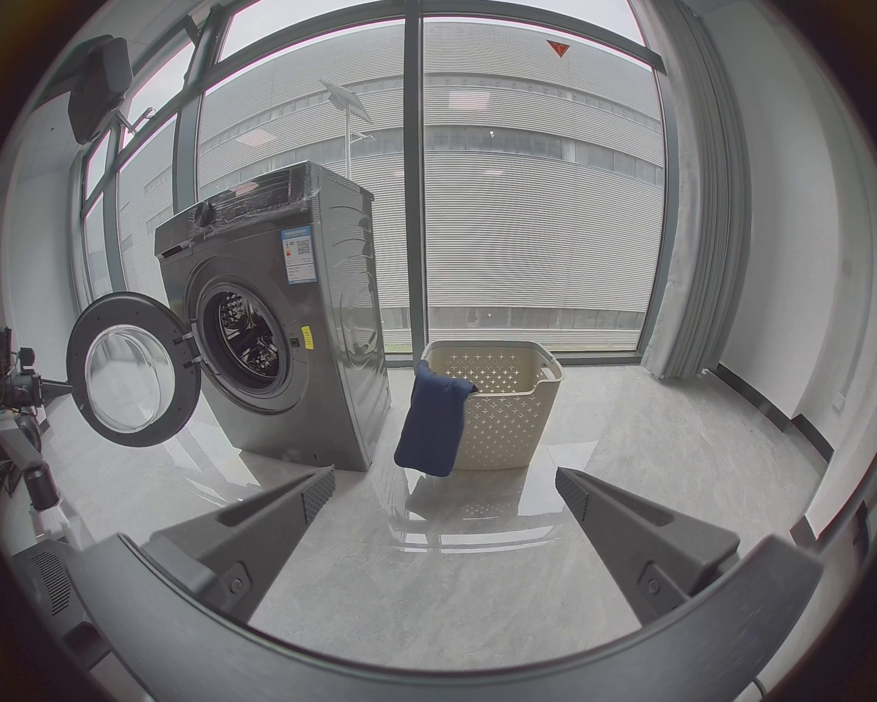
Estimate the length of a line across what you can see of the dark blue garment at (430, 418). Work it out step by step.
Real size ≈ 14.1 cm
Endpoints: (408, 412), (463, 429)
Size in the image = √((463 - 408)² + (429 - 412)²) = 58 px
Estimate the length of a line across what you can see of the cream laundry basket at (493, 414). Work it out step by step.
Real size ≈ 41.3 cm
Endpoints: (493, 341), (493, 469)
Size in the image = 469 - 341 = 128 px
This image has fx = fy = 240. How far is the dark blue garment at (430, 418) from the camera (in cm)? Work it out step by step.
Depth = focal length × real size / size in the image = 240 × 14.1 / 58 = 58.3 cm
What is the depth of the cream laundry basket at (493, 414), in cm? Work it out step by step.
Depth = focal length × real size / size in the image = 240 × 41.3 / 128 = 77.4 cm
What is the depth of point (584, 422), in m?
0.872
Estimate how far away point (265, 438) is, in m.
0.657
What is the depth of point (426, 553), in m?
0.474
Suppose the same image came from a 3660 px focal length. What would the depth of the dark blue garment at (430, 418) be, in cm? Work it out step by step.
Depth = focal length × real size / size in the image = 3660 × 14.1 / 58 = 889.8 cm
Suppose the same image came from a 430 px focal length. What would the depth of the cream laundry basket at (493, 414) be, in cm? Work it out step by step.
Depth = focal length × real size / size in the image = 430 × 41.3 / 128 = 138.7 cm
